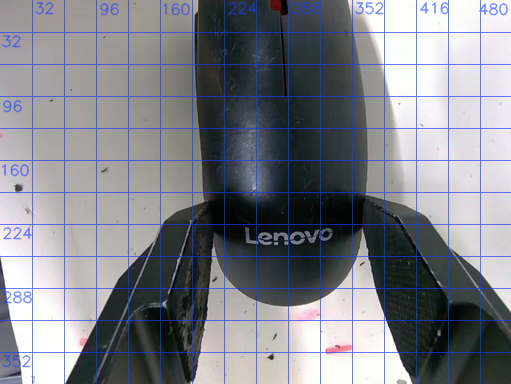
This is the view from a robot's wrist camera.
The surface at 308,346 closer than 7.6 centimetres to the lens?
No
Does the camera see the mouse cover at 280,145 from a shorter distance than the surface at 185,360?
No
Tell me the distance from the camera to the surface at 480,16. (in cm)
~12.7 centimetres
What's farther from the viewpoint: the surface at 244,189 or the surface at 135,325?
The surface at 244,189
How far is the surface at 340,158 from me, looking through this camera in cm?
~9.0 centimetres
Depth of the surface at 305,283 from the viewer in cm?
~9.2 centimetres
